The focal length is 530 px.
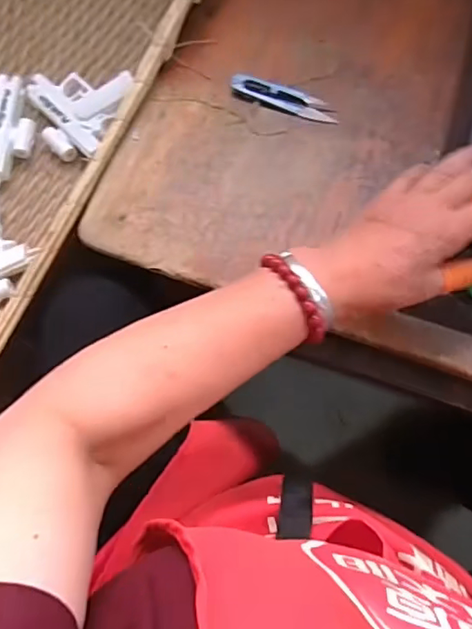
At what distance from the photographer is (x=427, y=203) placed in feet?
1.17

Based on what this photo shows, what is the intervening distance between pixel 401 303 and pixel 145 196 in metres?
0.25

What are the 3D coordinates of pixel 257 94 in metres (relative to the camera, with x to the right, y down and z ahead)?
(0.021, -0.211, 0.502)

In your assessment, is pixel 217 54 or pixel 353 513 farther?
pixel 217 54

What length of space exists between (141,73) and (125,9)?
285 millimetres

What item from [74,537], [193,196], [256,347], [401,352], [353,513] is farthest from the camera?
[193,196]

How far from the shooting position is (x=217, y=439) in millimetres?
517

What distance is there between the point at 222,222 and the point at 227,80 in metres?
0.15

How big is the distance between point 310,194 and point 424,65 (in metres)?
0.18

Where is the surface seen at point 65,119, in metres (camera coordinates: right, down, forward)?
(-0.210, -0.240, 0.651)

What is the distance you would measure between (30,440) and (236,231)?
0.850ft

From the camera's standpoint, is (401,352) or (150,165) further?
(150,165)

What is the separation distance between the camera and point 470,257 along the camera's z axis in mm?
375

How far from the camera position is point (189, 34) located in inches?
20.74

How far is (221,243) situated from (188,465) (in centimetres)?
19.7

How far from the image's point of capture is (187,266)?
45.4cm

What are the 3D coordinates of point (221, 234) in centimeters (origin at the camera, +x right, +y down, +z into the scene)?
(-1.2, -7.0, 46.3)

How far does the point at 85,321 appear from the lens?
1.590 ft

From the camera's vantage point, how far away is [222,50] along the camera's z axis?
1.713 ft

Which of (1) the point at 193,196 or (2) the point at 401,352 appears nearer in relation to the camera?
(2) the point at 401,352

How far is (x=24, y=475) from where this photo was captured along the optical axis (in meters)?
0.25

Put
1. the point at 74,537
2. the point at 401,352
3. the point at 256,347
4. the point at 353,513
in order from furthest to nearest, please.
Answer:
1. the point at 401,352
2. the point at 353,513
3. the point at 256,347
4. the point at 74,537

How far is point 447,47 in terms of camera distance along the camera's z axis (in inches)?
20.09
